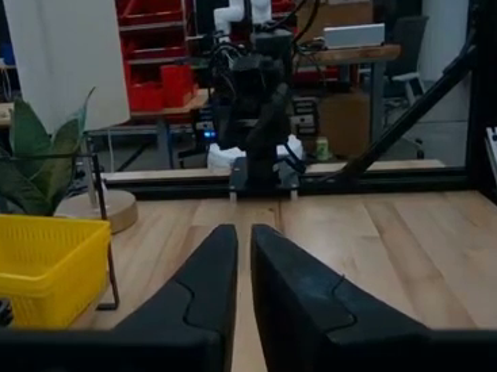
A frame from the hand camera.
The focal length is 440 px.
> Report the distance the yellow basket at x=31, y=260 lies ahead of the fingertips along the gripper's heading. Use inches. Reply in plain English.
That'd be 13.1 in.
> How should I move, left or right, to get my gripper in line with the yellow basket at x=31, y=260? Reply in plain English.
It's left for the yellow basket at x=31, y=260.
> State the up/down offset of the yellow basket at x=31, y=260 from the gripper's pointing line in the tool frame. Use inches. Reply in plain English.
The yellow basket at x=31, y=260 is 8.1 in down.
